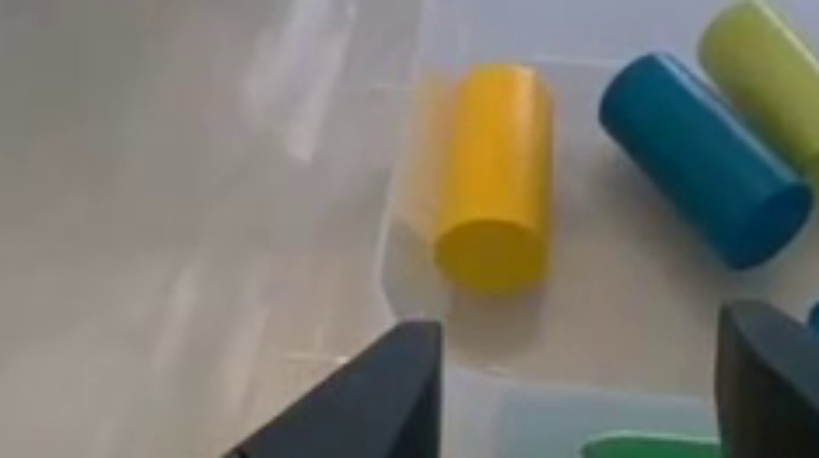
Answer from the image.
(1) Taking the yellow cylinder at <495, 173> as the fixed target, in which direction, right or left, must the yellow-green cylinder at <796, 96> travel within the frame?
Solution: Left.
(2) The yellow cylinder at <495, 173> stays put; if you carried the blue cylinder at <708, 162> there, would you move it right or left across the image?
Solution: Left.
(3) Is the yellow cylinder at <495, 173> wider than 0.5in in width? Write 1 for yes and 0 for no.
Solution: 1
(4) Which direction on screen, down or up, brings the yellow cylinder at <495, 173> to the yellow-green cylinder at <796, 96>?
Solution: Up.
